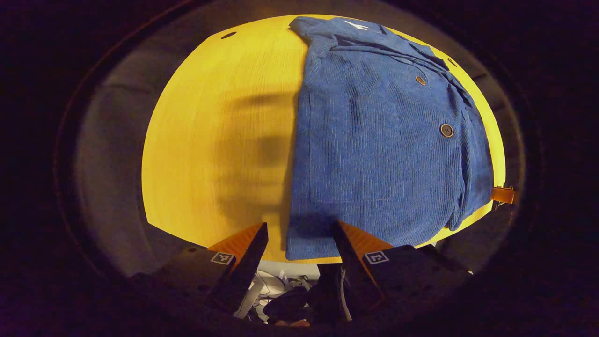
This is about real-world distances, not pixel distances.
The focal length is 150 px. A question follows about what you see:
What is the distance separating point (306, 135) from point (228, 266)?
15.4cm

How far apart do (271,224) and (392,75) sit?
30.0 cm

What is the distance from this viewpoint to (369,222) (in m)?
0.152

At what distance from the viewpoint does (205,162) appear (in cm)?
19.0

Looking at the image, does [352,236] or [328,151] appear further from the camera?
[328,151]

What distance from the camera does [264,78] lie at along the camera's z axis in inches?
7.04

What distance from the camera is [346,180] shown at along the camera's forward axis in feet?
0.514

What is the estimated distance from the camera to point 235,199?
18.3 centimetres

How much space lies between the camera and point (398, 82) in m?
0.147

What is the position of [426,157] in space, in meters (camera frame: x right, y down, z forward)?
(0.171, -0.021, 0.147)

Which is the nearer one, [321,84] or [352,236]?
[352,236]

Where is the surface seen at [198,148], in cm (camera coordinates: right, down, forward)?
(-15.7, -4.1, 19.2)

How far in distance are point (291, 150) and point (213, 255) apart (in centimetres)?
14.3

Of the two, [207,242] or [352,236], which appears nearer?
[352,236]

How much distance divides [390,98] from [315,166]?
15.1 centimetres

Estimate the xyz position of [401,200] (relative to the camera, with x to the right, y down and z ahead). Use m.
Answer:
(0.124, 0.039, 0.150)

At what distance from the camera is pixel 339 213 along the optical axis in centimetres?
15.6

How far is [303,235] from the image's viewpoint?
0.158 m

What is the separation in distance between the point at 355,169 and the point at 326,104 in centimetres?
9.2

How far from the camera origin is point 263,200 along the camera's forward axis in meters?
0.178

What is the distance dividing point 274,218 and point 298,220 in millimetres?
34
